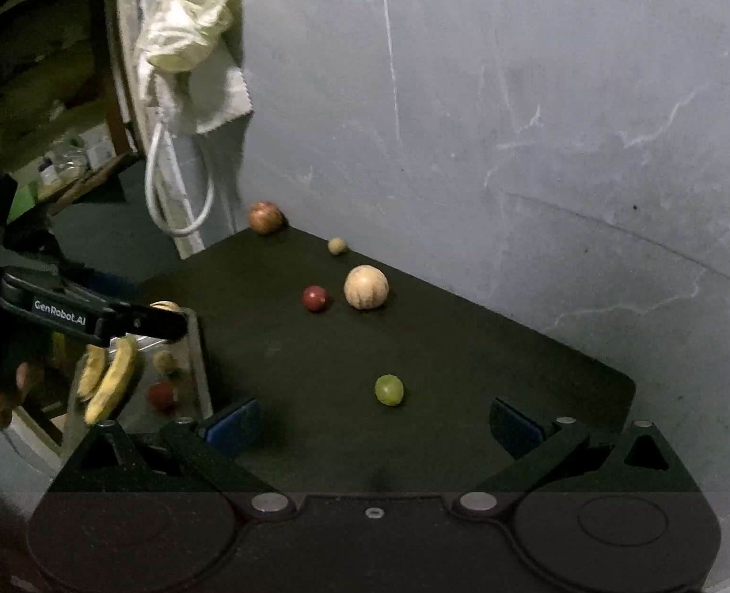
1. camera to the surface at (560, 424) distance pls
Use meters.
Close to 0.083 meters.
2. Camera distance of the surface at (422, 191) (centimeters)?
About 40.3 centimeters from the camera.
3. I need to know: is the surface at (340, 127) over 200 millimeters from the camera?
yes
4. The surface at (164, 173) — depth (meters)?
It's 0.749 meters away.
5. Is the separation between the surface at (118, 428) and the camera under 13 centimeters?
yes
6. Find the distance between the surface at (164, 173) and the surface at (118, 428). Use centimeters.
Around 87.5 centimeters, point to point.
